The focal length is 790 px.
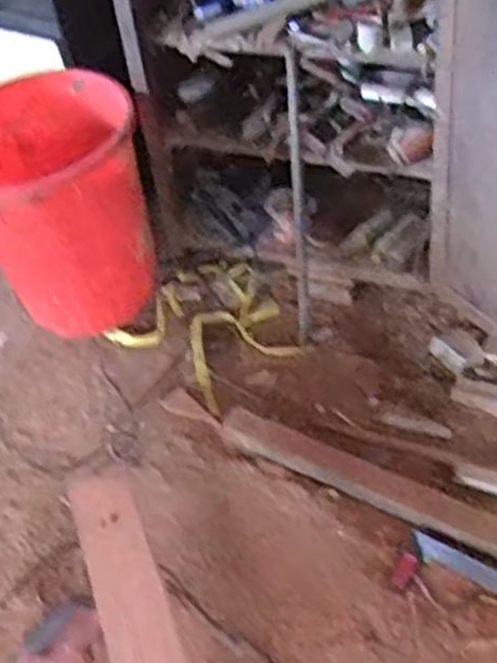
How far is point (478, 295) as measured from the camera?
178.4 centimetres

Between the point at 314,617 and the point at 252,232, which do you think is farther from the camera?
the point at 252,232

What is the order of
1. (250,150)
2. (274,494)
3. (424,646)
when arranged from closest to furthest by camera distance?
1. (424,646)
2. (274,494)
3. (250,150)

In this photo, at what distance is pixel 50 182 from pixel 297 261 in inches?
25.45

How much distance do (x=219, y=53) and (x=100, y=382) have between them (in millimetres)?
843

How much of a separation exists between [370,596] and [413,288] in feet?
2.504

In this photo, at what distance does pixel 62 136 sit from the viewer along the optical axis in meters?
2.006

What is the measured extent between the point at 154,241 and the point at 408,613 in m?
1.131

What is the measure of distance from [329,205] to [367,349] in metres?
0.368

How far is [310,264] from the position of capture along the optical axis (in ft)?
6.681

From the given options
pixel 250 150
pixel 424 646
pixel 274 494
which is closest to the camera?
pixel 424 646

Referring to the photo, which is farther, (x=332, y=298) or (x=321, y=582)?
(x=332, y=298)

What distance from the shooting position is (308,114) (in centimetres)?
179.4

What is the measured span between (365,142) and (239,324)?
562 millimetres

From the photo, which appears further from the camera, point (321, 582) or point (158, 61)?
point (158, 61)

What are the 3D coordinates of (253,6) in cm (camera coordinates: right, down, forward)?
(1.2, -75.2, 178.6)

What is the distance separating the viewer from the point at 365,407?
185.2 cm

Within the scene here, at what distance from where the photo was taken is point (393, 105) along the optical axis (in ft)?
5.984

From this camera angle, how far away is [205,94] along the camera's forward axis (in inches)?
73.16

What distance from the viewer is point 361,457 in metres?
1.748

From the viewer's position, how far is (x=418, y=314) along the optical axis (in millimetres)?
1981

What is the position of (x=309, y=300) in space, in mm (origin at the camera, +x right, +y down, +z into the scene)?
(157, -81, 2044)

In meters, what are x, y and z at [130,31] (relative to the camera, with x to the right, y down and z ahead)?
(-0.272, -0.691, 1.787)
